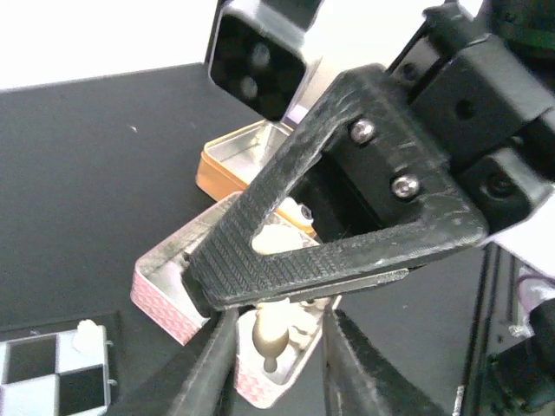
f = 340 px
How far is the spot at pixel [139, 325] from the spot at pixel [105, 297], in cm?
They're about 4.3 cm apart.
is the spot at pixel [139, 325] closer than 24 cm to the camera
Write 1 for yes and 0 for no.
0
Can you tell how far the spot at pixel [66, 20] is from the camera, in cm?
Estimated at 51.1 cm.
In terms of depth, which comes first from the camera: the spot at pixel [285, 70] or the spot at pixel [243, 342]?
Looks like the spot at pixel [285, 70].
